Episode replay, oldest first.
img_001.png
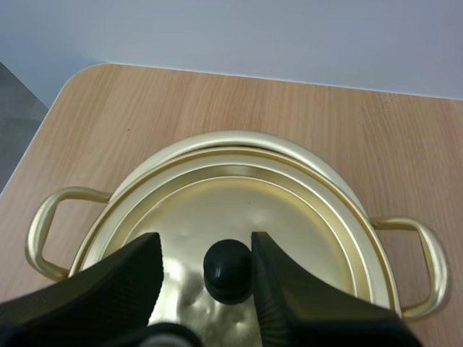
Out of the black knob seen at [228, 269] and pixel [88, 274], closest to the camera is pixel [88, 274].
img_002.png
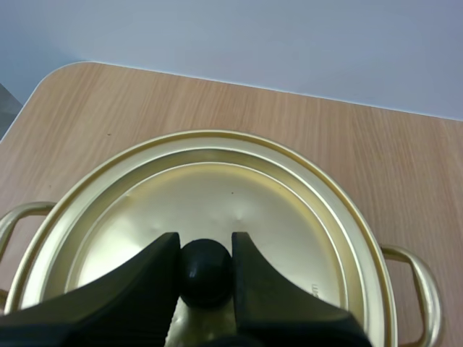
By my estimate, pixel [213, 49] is 259 mm from the camera.
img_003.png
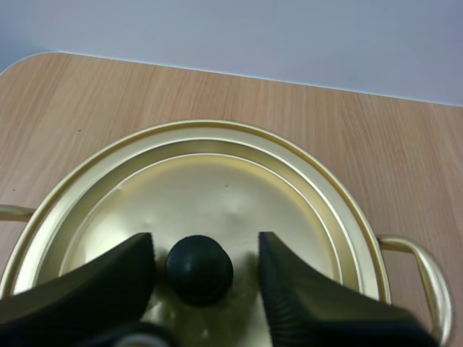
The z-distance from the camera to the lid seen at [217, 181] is 141 mm.
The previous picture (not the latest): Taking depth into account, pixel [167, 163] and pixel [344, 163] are 168 mm apart.
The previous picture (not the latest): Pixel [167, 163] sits 167 mm from the camera.
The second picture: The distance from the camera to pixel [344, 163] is 259 mm.
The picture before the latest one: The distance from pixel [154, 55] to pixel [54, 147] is 128 mm.
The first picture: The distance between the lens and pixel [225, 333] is 129 mm.
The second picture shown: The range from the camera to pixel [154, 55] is 277 mm.
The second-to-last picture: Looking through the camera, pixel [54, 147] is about 253 mm away.
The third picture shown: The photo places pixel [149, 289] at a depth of 110 mm.
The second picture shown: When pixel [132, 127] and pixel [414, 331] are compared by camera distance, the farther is pixel [132, 127].
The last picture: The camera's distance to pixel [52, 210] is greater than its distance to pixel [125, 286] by 39 mm.
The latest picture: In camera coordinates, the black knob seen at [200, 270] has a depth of 107 mm.
